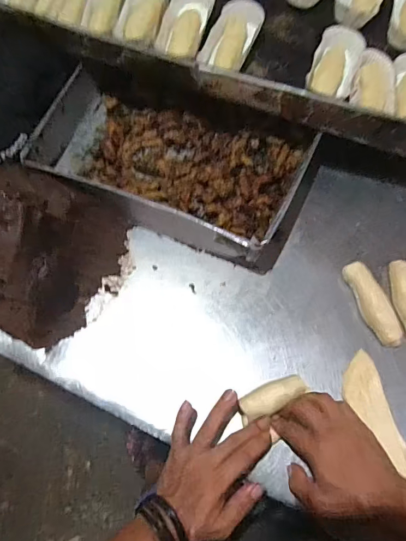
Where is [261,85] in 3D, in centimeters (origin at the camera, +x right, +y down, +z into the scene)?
(7.7, -24.3, 50.3)

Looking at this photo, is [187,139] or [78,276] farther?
[187,139]

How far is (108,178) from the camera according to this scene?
56.9 cm

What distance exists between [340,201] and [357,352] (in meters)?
0.221

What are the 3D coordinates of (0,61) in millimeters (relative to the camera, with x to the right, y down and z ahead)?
(-308, -318, 581)

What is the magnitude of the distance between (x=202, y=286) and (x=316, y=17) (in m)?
0.488

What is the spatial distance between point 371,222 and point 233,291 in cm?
22.3

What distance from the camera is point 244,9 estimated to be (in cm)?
57.1

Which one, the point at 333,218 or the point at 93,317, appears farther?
the point at 333,218

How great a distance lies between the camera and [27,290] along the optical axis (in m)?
0.430

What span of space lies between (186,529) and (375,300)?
334mm

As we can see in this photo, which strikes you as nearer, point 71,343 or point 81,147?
point 71,343

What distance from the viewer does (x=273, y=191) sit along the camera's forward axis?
542 millimetres

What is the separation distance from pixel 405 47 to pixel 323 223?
12.70 inches

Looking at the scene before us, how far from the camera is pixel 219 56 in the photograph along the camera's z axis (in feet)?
1.823

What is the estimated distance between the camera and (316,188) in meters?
0.567

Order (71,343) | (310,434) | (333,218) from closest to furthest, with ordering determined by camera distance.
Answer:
(310,434) < (71,343) < (333,218)

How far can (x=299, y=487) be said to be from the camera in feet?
1.243

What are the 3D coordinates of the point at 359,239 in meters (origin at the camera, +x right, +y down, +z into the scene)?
(0.219, -0.043, 0.536)

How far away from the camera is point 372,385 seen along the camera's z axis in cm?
45.0

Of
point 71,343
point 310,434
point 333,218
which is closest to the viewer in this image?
point 310,434

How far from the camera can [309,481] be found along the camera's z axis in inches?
14.65

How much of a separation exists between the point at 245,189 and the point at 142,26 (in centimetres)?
30.0
